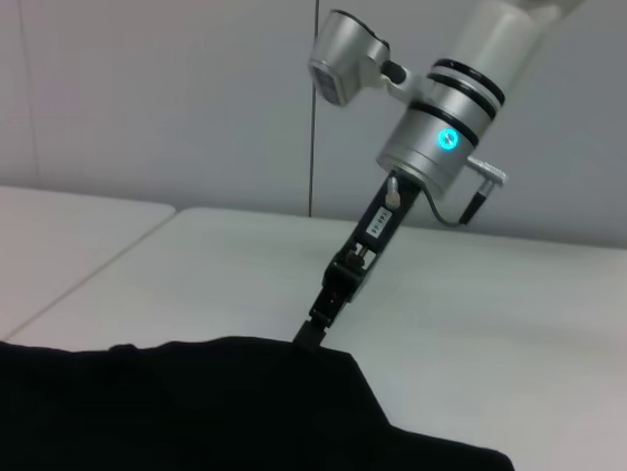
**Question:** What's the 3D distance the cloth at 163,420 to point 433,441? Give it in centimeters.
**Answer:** about 16.8 centimeters

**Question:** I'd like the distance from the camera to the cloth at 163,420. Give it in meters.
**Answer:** about 0.427 meters

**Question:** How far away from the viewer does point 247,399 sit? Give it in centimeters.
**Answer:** about 44.7 centimeters

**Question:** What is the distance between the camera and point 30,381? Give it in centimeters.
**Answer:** about 46.2 centimeters

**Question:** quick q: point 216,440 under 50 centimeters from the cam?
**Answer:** yes

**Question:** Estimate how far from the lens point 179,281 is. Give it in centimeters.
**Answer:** about 64.7 centimeters

